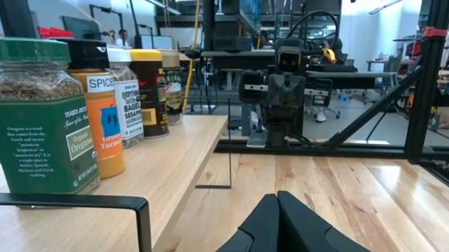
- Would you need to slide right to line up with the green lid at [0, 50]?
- No.
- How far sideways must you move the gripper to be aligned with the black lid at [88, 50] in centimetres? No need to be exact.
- Left 13 centimeters.
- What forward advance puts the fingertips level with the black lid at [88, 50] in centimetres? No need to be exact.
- About 12 centimeters.
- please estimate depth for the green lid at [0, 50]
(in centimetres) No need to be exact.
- About 15 centimeters.
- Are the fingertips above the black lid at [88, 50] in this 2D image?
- No.
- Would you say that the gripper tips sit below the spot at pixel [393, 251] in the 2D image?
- No.
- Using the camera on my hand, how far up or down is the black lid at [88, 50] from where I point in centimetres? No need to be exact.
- Up 6 centimeters.
